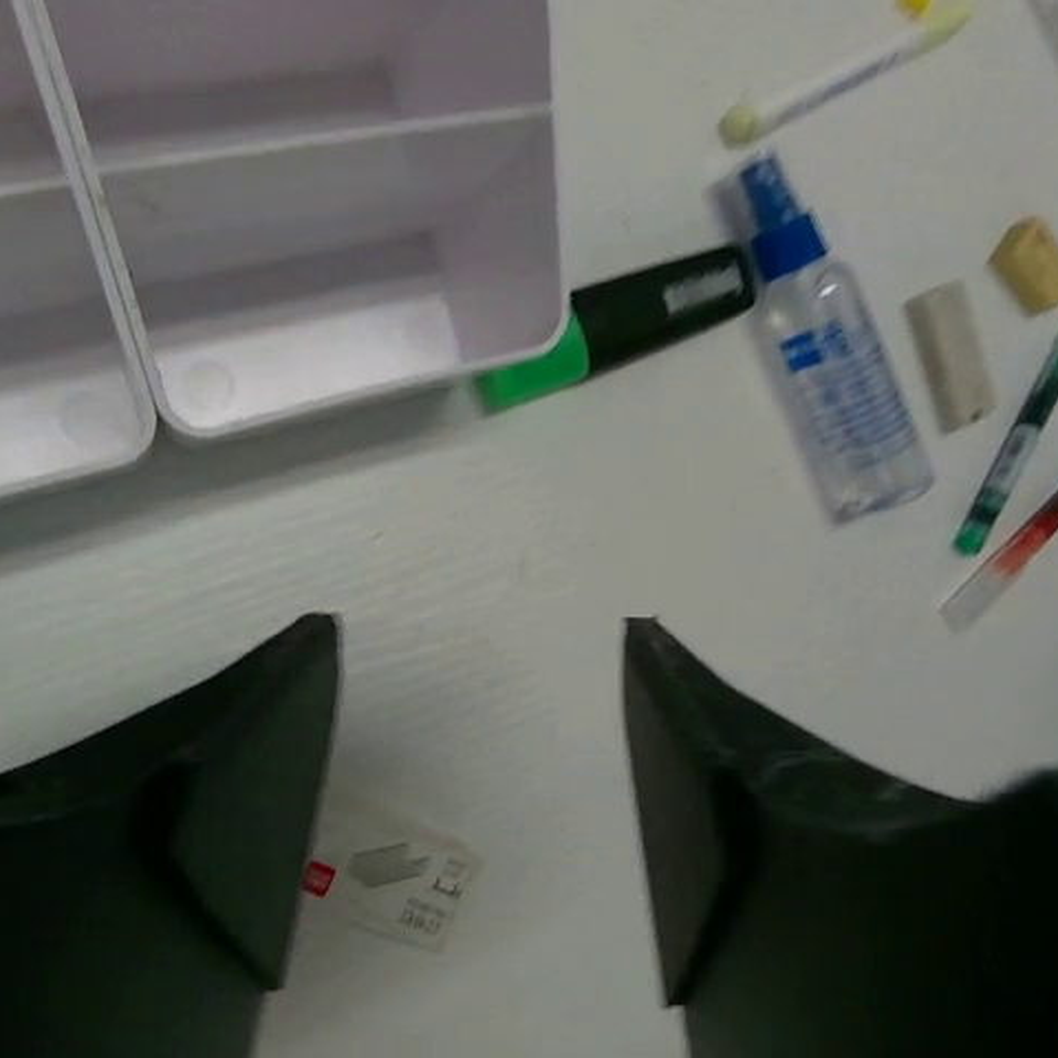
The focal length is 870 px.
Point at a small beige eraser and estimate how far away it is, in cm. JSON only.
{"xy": [937, 314], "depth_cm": 33.1}
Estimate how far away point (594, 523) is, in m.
0.290
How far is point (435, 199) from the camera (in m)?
0.224
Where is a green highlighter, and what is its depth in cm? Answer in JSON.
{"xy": [624, 318], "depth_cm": 27.3}
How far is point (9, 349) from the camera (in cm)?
22.2
